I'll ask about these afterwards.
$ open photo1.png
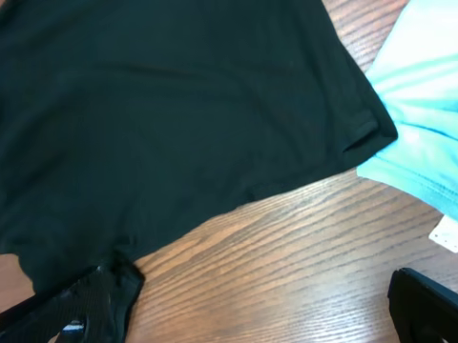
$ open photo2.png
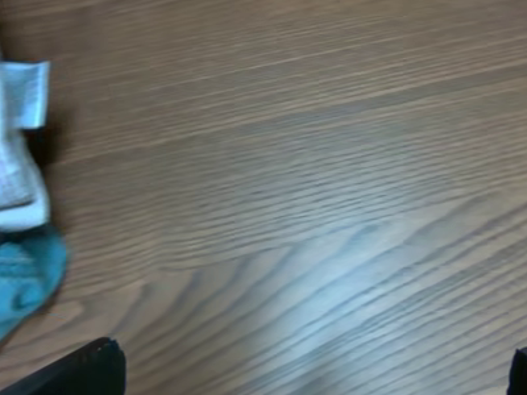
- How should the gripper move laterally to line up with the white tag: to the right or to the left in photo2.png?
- left
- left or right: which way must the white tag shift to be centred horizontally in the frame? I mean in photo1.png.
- left
